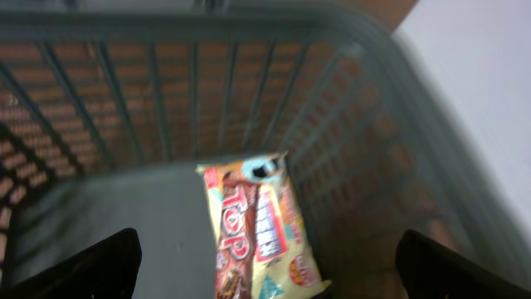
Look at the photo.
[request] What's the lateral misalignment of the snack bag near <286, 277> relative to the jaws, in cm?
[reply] right by 2.4
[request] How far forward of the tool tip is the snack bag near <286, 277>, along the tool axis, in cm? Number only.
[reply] 15.3
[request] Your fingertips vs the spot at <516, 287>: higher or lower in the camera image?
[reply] higher
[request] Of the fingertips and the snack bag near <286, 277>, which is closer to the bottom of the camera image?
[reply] the snack bag near <286, 277>
